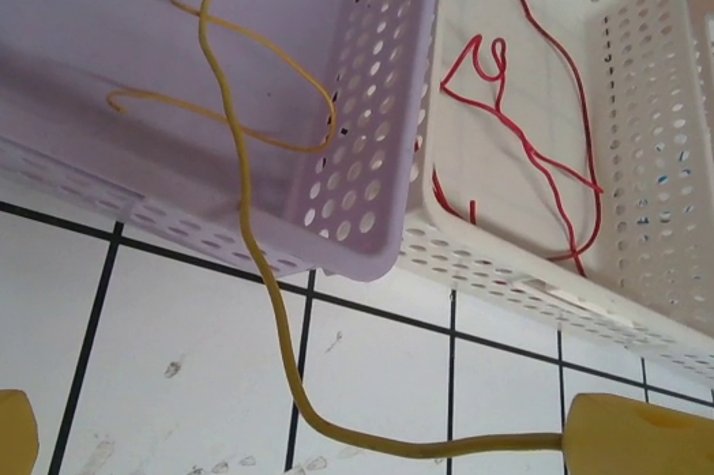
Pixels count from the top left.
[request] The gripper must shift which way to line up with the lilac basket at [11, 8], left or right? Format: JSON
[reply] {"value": "left"}
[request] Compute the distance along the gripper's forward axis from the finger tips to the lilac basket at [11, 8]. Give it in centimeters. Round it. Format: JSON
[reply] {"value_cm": 18}
